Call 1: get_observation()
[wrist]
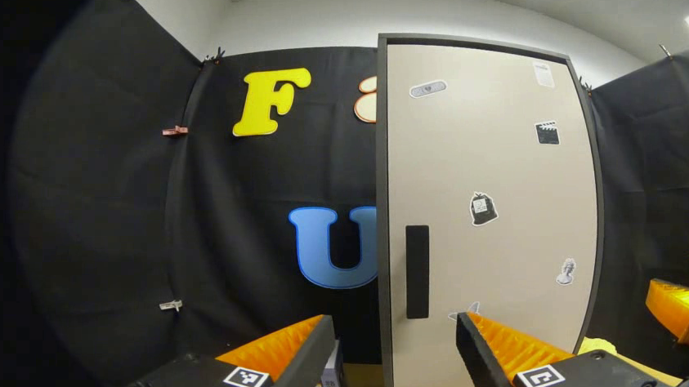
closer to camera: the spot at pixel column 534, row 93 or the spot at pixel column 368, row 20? The spot at pixel column 534, row 93.
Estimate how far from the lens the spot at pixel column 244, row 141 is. 87.4 centimeters.
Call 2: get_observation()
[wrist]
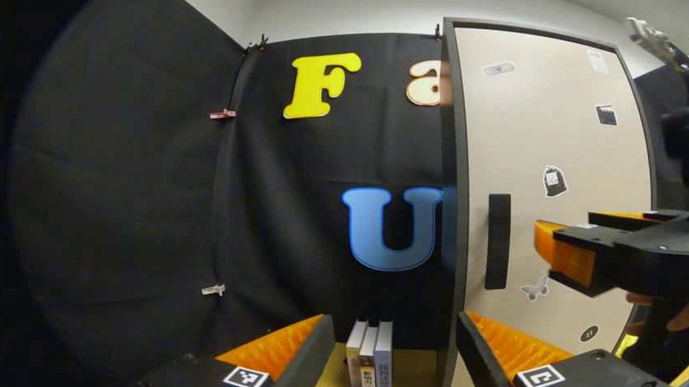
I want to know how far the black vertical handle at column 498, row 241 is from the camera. 28.9 centimeters.
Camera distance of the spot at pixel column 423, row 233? 75.5 centimeters.
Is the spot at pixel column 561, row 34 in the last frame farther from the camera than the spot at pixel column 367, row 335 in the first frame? Nope.
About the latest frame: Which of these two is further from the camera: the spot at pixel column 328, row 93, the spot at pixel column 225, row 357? The spot at pixel column 328, row 93.
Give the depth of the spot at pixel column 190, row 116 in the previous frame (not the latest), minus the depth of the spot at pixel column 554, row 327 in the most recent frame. 59.7 centimeters.
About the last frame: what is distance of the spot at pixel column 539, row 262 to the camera 29.1 centimeters.
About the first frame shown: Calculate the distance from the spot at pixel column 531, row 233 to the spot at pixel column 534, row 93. 26.7 centimeters.
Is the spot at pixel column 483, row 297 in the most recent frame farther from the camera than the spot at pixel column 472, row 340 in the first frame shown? Yep.
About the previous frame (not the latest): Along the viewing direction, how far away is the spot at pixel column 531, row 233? 30.8 centimeters.
